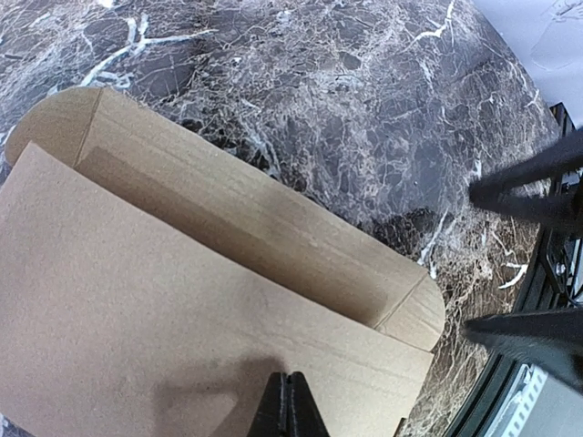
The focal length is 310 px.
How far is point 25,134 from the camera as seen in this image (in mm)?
93

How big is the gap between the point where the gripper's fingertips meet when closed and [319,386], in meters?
0.011

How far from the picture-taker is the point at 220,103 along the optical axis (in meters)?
0.159

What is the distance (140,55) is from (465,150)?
0.788 feet

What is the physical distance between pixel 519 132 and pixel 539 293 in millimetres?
169

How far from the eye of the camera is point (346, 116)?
0.184 meters

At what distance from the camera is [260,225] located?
136mm

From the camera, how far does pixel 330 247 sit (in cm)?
14.4

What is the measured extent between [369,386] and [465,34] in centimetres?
35.2

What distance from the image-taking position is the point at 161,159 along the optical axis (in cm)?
12.2

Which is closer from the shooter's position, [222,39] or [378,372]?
[378,372]

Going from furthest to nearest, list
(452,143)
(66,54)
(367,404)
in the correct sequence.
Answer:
1. (452,143)
2. (66,54)
3. (367,404)

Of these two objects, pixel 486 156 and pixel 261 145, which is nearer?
pixel 261 145

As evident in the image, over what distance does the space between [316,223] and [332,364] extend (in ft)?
0.205

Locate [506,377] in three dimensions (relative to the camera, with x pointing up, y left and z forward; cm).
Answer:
(-13.9, -19.7, 20.2)

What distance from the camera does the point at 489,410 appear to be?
0.625ft

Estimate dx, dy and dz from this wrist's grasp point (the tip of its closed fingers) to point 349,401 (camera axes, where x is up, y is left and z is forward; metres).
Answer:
(-0.012, -0.021, 0.006)

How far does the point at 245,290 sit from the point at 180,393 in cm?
4.0

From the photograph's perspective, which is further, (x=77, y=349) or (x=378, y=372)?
(x=378, y=372)

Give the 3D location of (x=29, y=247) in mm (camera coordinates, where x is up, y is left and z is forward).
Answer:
(-9, 79, 75)

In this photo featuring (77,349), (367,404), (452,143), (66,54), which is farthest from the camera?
(452,143)

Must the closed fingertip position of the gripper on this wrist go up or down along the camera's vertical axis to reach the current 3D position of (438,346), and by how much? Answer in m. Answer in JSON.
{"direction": "down", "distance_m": 0.031}

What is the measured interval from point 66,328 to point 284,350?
7.0cm

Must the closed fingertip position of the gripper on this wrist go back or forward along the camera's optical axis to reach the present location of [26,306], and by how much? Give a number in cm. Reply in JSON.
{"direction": "back", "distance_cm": 2.1}

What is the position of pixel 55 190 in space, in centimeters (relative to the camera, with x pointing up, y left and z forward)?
(0.9, 7.2, 8.0)

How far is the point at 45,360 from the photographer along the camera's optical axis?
0.071 metres

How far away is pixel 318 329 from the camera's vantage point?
0.327ft
